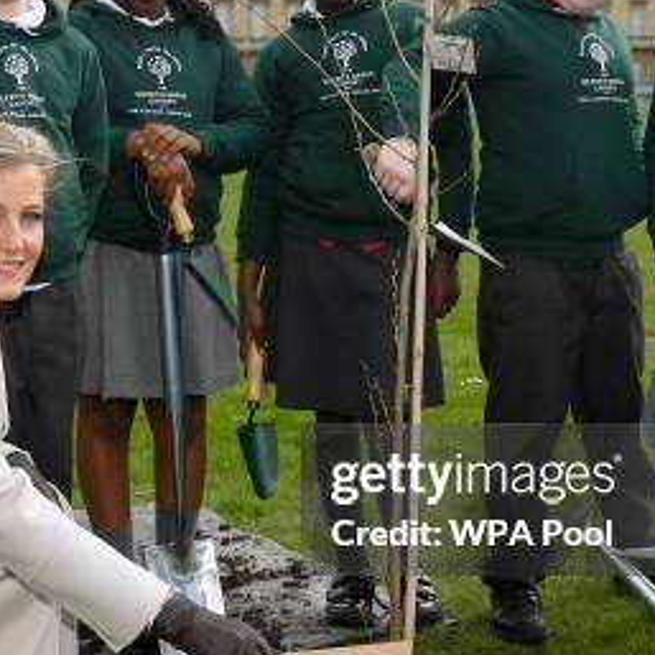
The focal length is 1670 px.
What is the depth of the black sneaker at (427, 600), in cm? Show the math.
Edge pixels: (424, 574), (430, 626)
Real size across the line of sight ≈ 15.1 cm
Apparent size = sqrt((430 - 424)^2 + (626 - 574)^2) = 52 px
Distance from the camera = focal length * real size / apparent size = 1670 * 15.1 / 52 = 484.9 cm
